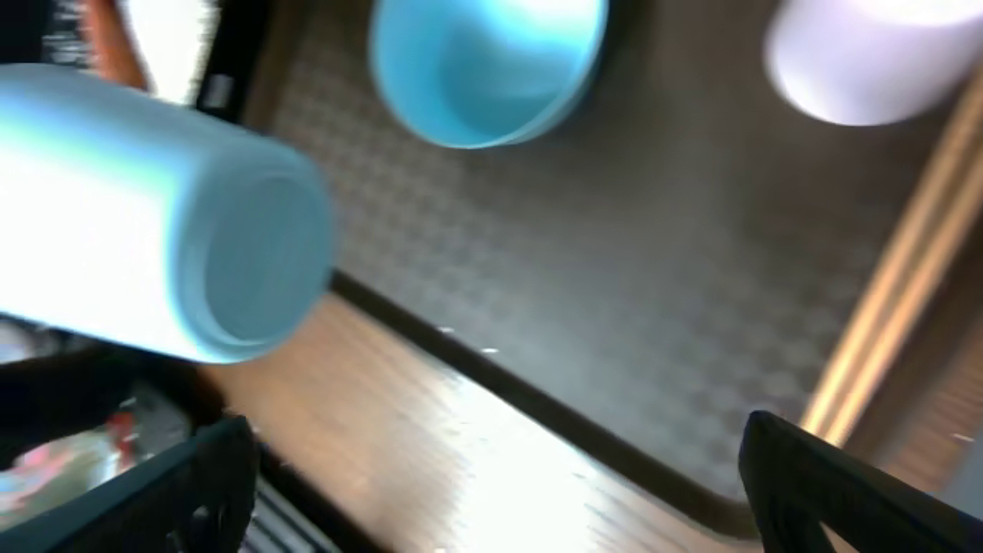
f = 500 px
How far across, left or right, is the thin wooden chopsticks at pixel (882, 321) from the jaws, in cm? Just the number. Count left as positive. -17.1
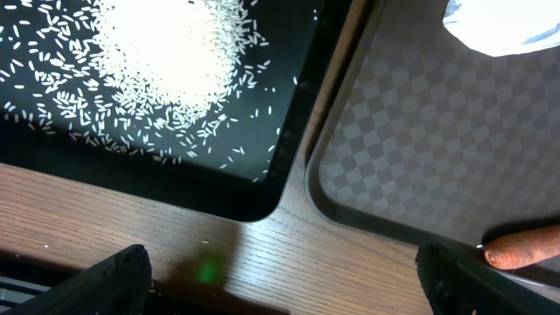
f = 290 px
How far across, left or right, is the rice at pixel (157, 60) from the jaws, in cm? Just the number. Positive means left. +8.9
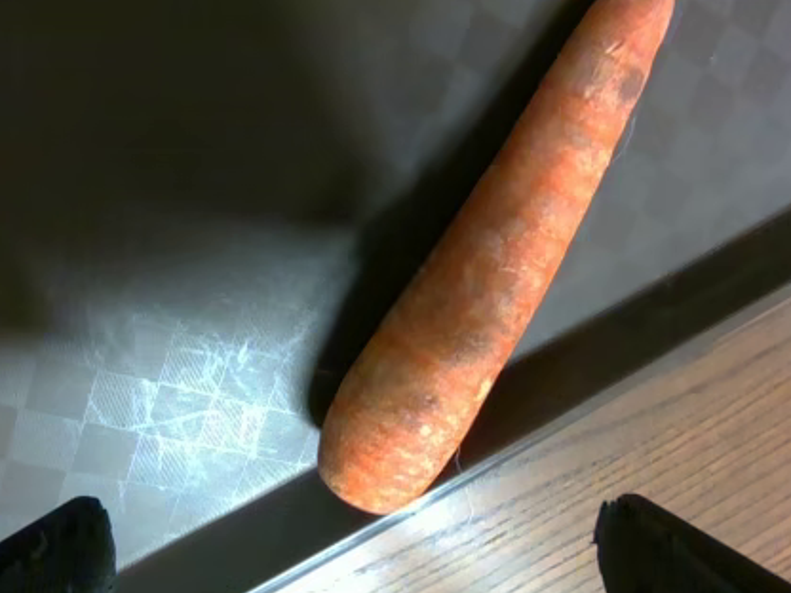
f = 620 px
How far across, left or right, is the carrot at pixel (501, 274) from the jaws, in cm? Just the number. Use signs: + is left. -3.0
